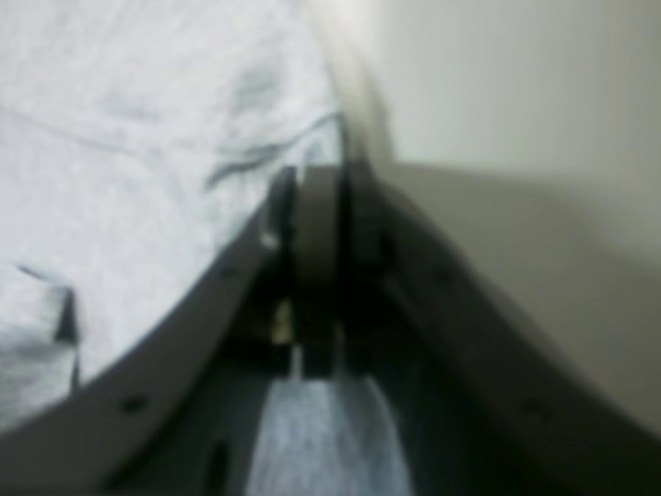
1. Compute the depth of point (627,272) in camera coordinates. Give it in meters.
approx. 0.092 m
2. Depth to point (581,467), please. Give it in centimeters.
approx. 5.1 cm
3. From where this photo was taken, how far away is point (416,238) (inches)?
approx. 3.5 in
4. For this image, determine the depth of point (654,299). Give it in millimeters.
approx. 91 mm
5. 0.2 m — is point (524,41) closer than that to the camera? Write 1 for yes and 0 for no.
1
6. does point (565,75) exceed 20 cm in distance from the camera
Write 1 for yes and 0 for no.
0
